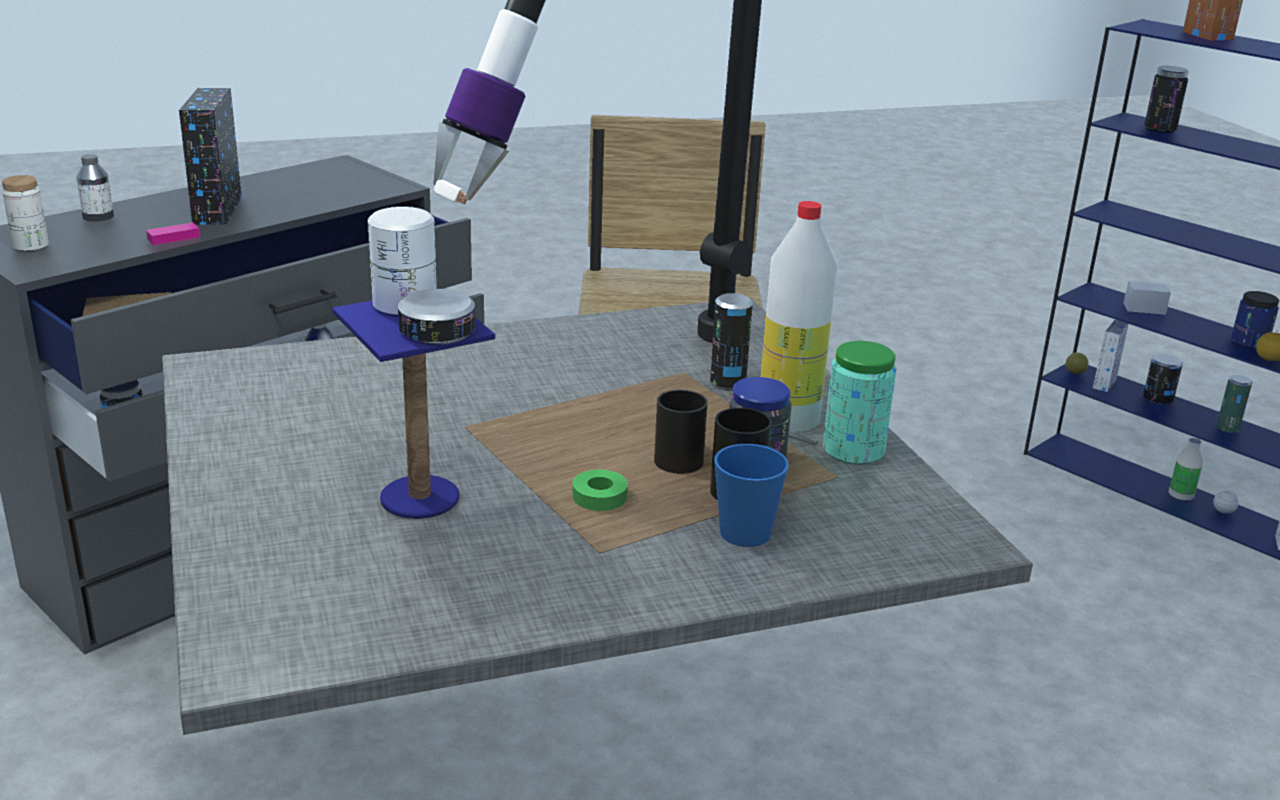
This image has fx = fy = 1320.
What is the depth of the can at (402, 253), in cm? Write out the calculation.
True size ≈ 10.3 cm
Edge pixels: (400, 207), (405, 296)
Apparent size = √((405 - 400)² + (296 - 207)²) = 89 px
Depth = focal length × true size / apparent size = 1320 × 10.3 / 89 = 152.8 cm
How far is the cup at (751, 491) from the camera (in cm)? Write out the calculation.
True size ≈ 12.2 cm
Edge pixels: (751, 444), (751, 546)
Apparent size = 546 - 444 = 102 px
Depth = focal length × true size / apparent size = 1320 × 12.2 / 102 = 157.9 cm
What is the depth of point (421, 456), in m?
1.58
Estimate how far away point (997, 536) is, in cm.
159.7
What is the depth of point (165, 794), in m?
2.29
